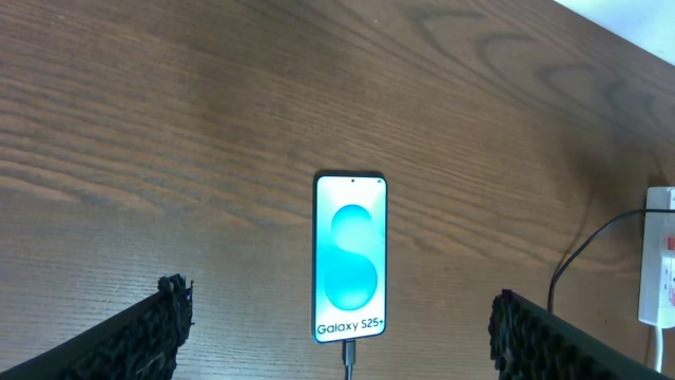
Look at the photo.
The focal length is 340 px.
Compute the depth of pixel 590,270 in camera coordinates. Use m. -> 0.471m
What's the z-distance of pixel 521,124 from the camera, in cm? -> 43.0cm
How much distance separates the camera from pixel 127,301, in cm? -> 26.9cm
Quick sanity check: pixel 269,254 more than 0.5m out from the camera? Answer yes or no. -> No
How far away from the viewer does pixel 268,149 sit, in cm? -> 31.2cm
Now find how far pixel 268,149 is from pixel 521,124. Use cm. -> 32.0cm
